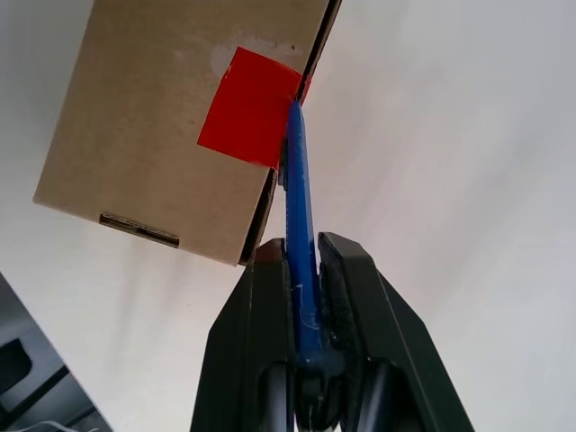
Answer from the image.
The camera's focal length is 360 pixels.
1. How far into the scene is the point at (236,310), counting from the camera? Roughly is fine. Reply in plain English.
Seen from the camera, the point at (236,310) lies at a depth of 3 inches.
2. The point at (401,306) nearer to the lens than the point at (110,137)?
Yep.
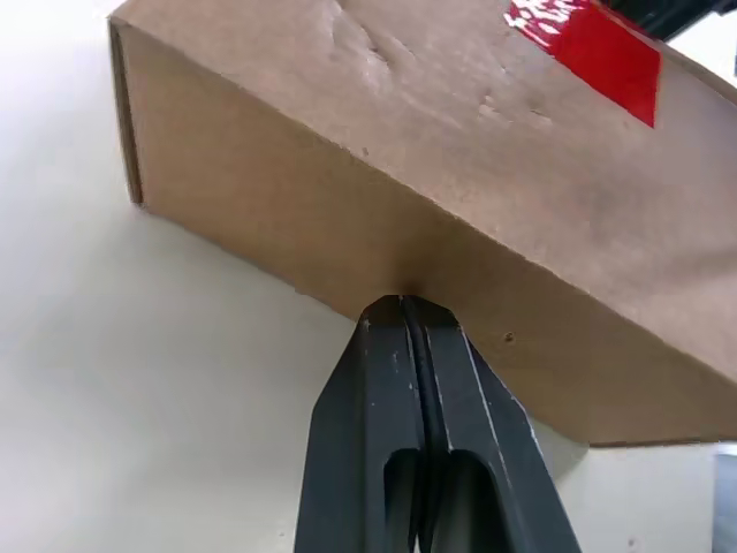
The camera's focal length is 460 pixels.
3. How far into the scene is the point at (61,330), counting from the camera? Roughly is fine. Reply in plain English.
Seen from the camera, the point at (61,330) lies at a depth of 4 inches.
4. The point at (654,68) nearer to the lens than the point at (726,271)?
Nope.
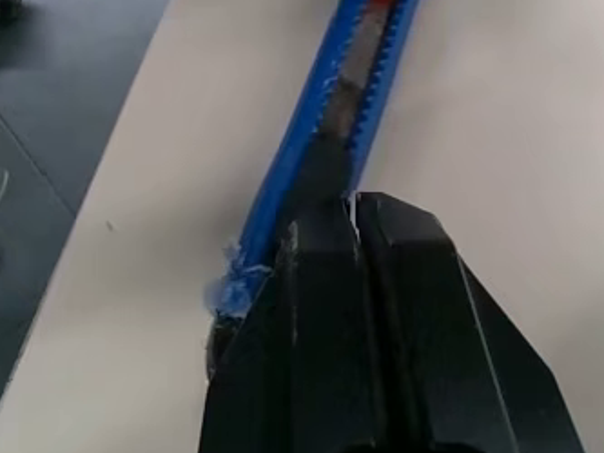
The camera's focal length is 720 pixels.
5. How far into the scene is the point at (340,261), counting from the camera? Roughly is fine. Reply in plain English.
Seen from the camera, the point at (340,261) lies at a depth of 3 inches.
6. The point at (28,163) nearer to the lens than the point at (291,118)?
Nope.
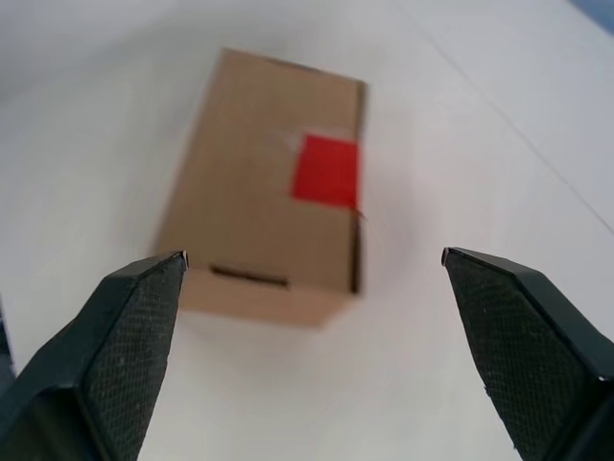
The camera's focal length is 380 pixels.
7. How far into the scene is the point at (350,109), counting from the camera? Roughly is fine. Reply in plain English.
Seen from the camera, the point at (350,109) lies at a depth of 8 inches.
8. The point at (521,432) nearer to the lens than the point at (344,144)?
Yep.
